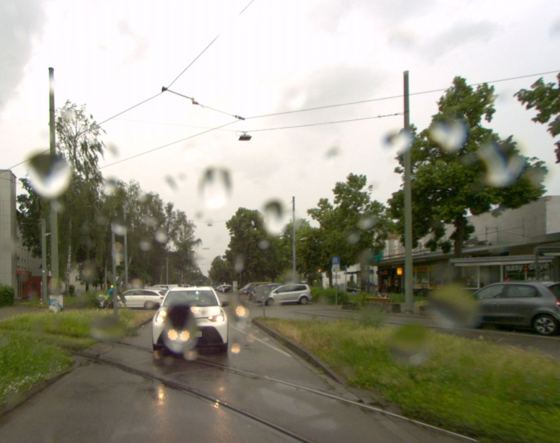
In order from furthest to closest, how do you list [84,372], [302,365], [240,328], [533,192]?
[533,192], [240,328], [302,365], [84,372]

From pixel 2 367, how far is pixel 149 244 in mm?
50406

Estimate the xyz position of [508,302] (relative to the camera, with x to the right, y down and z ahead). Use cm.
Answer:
(655, 254, 1312)

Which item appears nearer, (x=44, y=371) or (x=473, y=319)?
(x=44, y=371)

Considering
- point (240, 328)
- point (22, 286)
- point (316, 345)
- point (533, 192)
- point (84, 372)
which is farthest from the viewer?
point (22, 286)

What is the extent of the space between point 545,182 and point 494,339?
13705mm

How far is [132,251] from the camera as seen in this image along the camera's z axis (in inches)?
1643

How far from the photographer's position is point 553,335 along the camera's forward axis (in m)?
12.1

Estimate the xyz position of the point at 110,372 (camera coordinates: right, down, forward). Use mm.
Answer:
(-3229, 2844, 6517)

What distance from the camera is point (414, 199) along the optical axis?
2415cm

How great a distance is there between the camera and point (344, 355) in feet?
24.1

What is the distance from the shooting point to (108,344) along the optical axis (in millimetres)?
9571

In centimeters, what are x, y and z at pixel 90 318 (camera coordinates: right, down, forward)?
(-679, 336, 1231)

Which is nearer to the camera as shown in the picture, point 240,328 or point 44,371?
point 44,371

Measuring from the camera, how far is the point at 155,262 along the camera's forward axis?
59.6 m

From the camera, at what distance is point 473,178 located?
23.1m

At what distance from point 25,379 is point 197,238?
69.0 m

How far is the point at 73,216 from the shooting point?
2821cm

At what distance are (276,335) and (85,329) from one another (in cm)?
625

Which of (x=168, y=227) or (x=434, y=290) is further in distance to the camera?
(x=168, y=227)

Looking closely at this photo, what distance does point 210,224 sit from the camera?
41574 mm

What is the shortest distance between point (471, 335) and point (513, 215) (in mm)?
19086

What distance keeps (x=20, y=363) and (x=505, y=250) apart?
30.4 meters
